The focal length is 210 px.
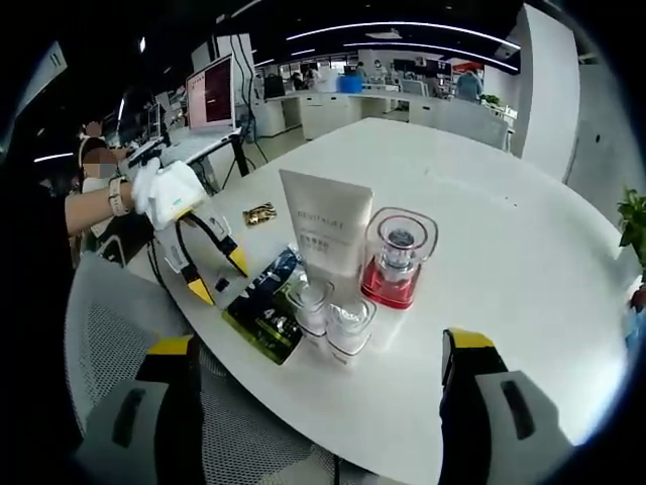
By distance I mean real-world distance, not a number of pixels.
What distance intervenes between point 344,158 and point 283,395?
580 millimetres

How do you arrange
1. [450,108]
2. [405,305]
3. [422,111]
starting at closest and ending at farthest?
[405,305]
[450,108]
[422,111]

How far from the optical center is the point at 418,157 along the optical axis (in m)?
0.566

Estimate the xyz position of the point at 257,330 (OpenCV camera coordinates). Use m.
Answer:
(-0.078, 0.110, 0.237)

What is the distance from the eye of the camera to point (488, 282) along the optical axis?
0.243 meters

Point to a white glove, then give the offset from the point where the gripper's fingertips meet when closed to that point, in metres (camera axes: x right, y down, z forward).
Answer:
(166, 193), offset (-0.170, -0.105, 0.043)

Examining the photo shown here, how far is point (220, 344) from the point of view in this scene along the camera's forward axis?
0.227 meters

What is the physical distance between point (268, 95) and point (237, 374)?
3624 millimetres

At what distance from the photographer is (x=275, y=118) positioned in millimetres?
3040

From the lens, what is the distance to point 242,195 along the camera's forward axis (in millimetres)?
486

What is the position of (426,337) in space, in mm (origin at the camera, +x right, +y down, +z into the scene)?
(123, 113, 208)

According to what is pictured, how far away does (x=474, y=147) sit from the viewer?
2.170ft

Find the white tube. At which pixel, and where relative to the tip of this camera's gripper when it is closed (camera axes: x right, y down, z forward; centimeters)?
[325,234], offset (-0.9, -5.9, 0.3)

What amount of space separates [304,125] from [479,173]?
2.762 m

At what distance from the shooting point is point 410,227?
0.109 meters

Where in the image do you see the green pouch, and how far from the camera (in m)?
[264, 308], 0.260 m

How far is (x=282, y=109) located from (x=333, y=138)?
307.8 centimetres

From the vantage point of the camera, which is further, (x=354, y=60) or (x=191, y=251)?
(x=354, y=60)

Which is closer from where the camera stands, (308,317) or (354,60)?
(308,317)

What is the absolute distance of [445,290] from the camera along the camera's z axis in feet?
0.819
